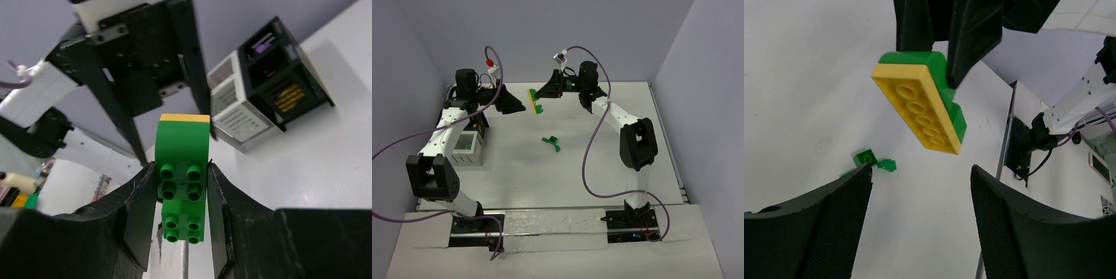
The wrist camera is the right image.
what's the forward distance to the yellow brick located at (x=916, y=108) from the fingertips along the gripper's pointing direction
Along the gripper's pointing direction, the yellow brick located at (x=916, y=108) lies ahead of the fingertips by 25 millimetres.
